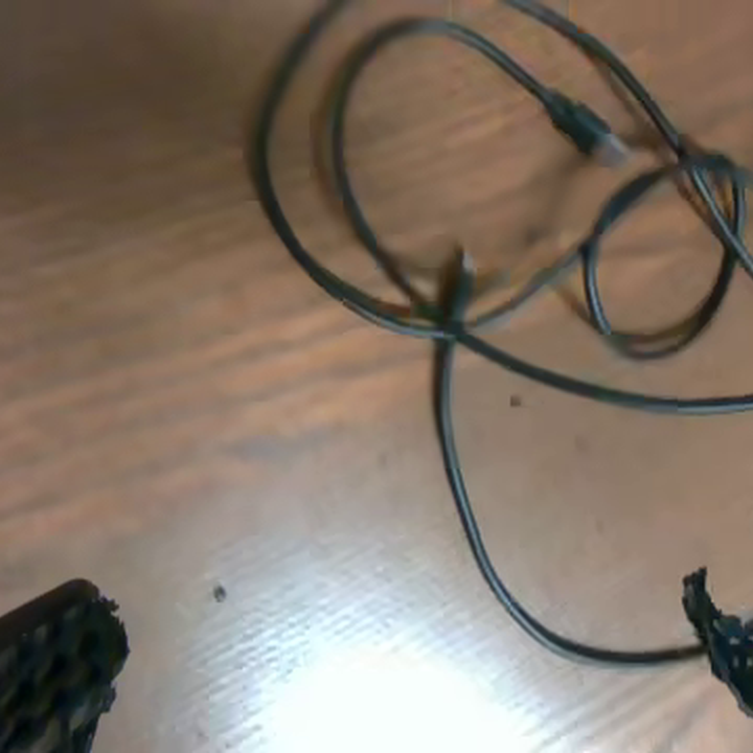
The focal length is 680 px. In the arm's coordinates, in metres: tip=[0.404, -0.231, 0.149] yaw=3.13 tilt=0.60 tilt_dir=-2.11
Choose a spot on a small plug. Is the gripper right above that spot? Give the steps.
Small plug: pixel (576, 118)
Where the gripper would land: (303, 491)
Gap right in the image ≈ 0.104 m
Gap up in the image ≈ 0.148 m
Image right, in the arm's axes = (cos(yaw), sin(yaw)) = (cos(3.13), sin(3.13)) = (-1.000, 0.012)
Image up, in the arm's axes = (-sin(yaw), cos(yaw)) = (-0.012, -1.000)
Move = gap right × image right + gap up × image up = 0.104 × (-1.000, 0.012) + 0.148 × (-0.012, -1.000) = (-0.106, -0.147) m
Goal = tip + move = (0.404, -0.231) + (-0.106, -0.147) = (0.298, -0.378) m
Distance to move = √((-0.106)² + (-0.147)²) = 0.181 m
Lined up (within 0.02 m)? 0.181 ≥ 0.02, so no
